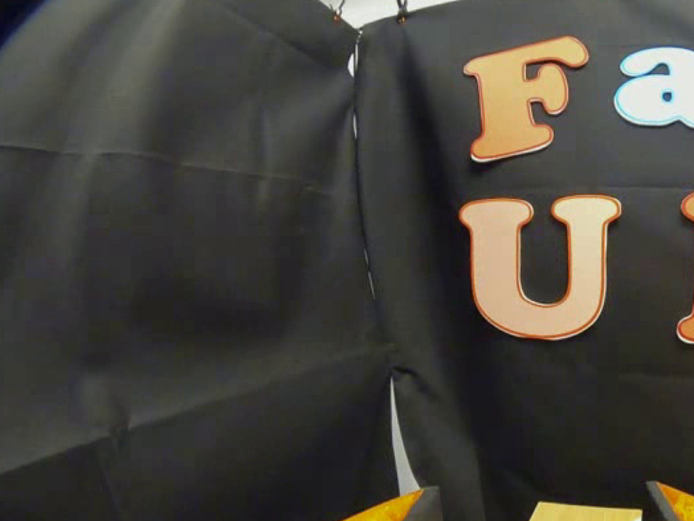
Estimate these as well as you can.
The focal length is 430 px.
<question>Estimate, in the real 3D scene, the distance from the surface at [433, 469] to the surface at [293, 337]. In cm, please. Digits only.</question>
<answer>55.1</answer>
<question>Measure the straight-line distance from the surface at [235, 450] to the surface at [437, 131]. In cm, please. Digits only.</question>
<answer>83.5</answer>
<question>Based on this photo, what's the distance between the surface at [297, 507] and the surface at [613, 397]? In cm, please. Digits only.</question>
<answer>66.4</answer>
